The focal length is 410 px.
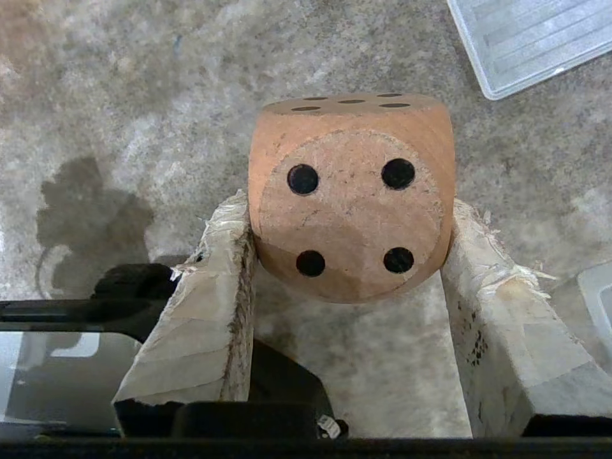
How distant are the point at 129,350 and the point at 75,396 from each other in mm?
68

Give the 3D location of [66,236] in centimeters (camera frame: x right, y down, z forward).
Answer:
(-35.9, 1.1, 61.8)

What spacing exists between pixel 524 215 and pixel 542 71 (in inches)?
6.43

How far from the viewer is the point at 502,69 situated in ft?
1.51

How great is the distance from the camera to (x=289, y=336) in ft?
1.88

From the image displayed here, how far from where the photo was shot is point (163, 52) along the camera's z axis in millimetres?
540

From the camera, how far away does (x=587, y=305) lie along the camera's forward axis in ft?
1.59

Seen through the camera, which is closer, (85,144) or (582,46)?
(582,46)

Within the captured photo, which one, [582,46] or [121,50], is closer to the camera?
[582,46]

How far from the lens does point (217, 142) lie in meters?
0.55

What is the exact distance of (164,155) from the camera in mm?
564

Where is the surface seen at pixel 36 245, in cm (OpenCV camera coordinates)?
(-41.4, 2.4, 63.2)

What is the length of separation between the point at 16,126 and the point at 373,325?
58.6cm

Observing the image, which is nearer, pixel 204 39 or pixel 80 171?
pixel 204 39

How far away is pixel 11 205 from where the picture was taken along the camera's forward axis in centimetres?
62.8

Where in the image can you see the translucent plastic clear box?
(604,280)

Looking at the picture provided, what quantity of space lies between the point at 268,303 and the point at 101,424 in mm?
263

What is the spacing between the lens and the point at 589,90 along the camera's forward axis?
45.0 centimetres
